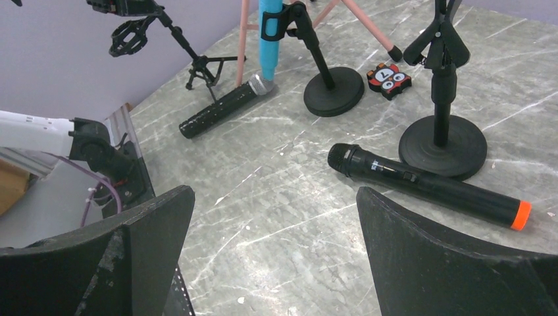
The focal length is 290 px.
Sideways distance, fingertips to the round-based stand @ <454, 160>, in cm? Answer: right by 23 cm
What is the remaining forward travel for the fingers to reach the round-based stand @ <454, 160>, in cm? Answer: 15 cm
